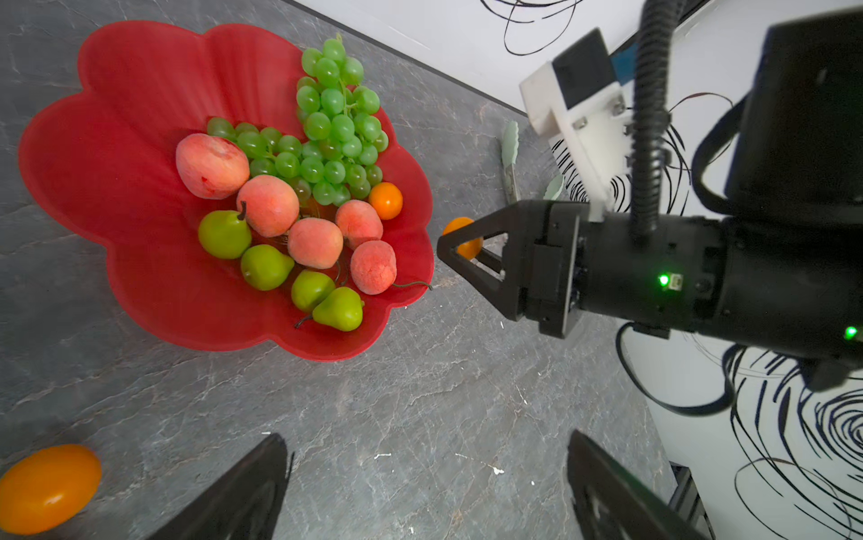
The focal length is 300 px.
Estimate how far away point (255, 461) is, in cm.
7.8
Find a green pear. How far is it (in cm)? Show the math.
Position in the image: (337, 312)
Edge pixels: (322, 301), (362, 315)
Span in the image = sqrt((362 - 322)^2 + (315 - 301)^2) = 42 px
True span: about 3.0 cm
Distance = focal length * true span / span in the image = 300 * 3.0 / 42 = 21.4 cm
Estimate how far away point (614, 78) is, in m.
0.154
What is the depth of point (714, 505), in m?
0.537
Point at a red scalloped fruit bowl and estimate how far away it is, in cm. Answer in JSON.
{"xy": [163, 77], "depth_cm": 20.4}
